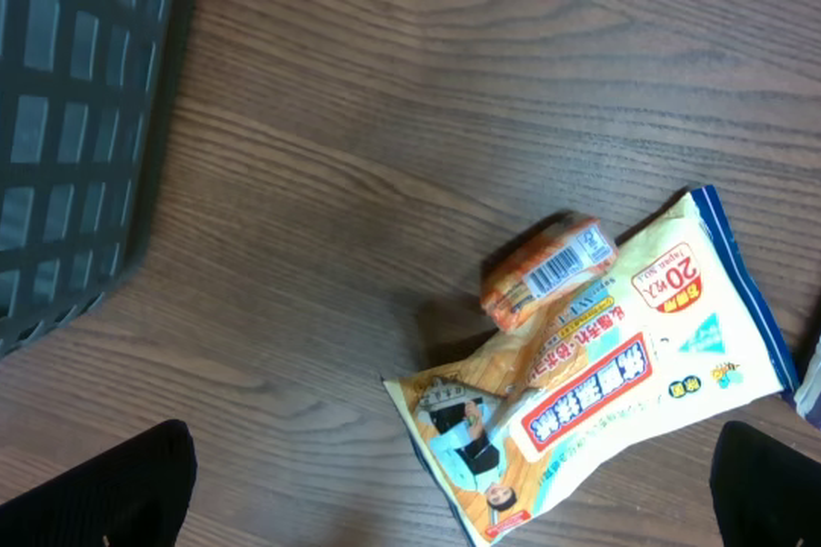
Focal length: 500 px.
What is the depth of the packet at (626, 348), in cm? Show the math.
True size ≈ 22.0 cm
Edge pixels: (417, 457), (752, 284)
Apparent size = √((752 − 417)² + (457 − 284)²) = 377 px
Depth = focal length × true size / apparent size = 500 × 22.0 / 377 = 29.2 cm
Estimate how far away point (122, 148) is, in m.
0.25
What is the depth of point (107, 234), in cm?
26.1
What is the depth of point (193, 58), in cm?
29.6
